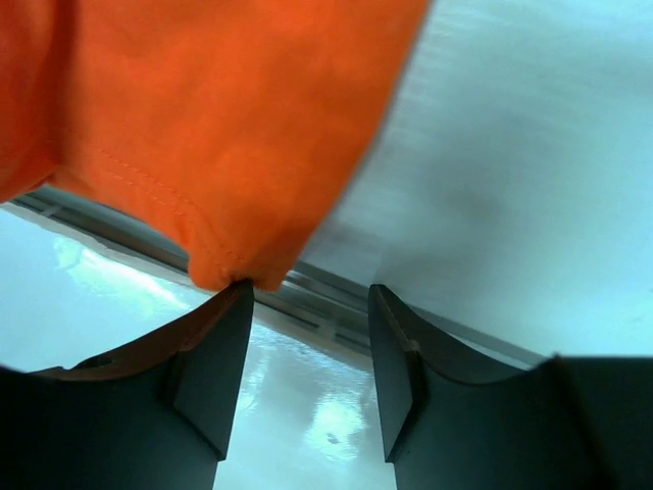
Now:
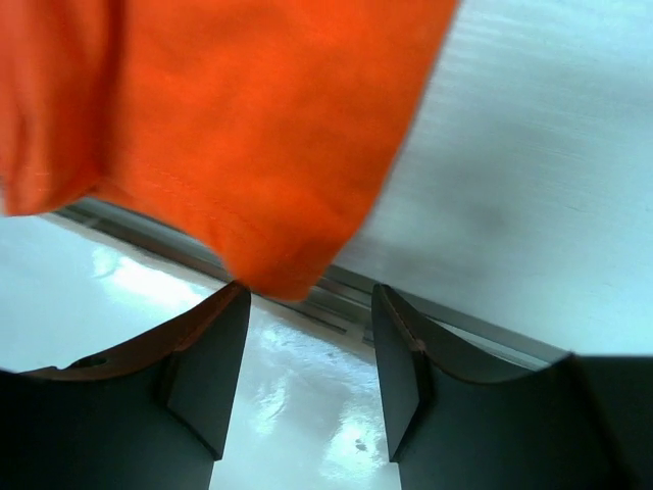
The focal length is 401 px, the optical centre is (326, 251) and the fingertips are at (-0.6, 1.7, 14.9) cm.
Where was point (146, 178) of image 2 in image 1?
[106, 168]
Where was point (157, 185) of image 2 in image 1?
[118, 176]
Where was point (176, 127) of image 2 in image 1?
[136, 115]
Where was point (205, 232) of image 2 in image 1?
[170, 224]
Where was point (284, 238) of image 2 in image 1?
[252, 233]
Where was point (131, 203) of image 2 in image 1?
[90, 194]
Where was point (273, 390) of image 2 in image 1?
[245, 385]
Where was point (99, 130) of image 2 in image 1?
[52, 115]
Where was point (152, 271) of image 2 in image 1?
[117, 263]
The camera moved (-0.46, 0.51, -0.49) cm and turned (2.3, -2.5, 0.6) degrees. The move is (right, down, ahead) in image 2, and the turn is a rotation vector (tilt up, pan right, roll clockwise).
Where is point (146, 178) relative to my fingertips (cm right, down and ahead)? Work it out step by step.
Same point in image 1: (106, 168)
Lens distortion: small
Without the rotation = (106, 168) rotated by (-2.3, 2.5, -0.6) degrees = (129, 188)
Shift in x = 129 - 146 = -17 px
Pixels from centre = 129 - 326 = -197 px
Depth = (focal length * move right - pixels from centre * move ahead) / shift = (401 * (-0.46) - (-197) * (-0.49)) / (-17) = (-184.46 - 96.53) / (-17) = -280.99 / (-17) = 16.5 cm
Right of the camera = (x - centre x) * depth / focal length = (146 - 326) * 16.5 / 401 = -7.4 cm
Down from the camera = (y - centre y) * depth / focal length = (178 - 251) * 16.5 / 401 = -3.0 cm
Offset = (right, down, depth) - fingertips = (-7.4, -3.0, 16.5) - (-0.6, 1.7, 14.9) = (-6.8, -4.7, 1.6) cm
Between the fingers? no
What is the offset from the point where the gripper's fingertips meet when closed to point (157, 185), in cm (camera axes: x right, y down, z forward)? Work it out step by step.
Same point in image 1: (118, 176)
Lens distortion: small
Without the rotation = (118, 176) rotated by (-2.3, 2.5, -0.6) degrees = (140, 196)
Shift in x = 140 - 157 = -17 px
Pixels from centre = 140 - 326 = -186 px
Depth = (focal length * move right - pixels from centre * move ahead) / shift = (401 * (-0.46) - (-186) * (-0.49)) / (-17) = (-184.46 - 91.14) / (-17) = -275.6 / (-17) = 16.2 cm
Right of the camera = (x - centre x) * depth / focal length = (157 - 326) * 16.2 / 401 = -6.8 cm
Down from the camera = (y - centre y) * depth / focal length = (185 - 251) * 16.2 / 401 = -2.7 cm
Offset = (right, down, depth) - fingertips = (-6.8, -2.7, 16.2) - (-0.6, 1.7, 14.9) = (-6.2, -4.4, 1.3) cm
Between the fingers? no
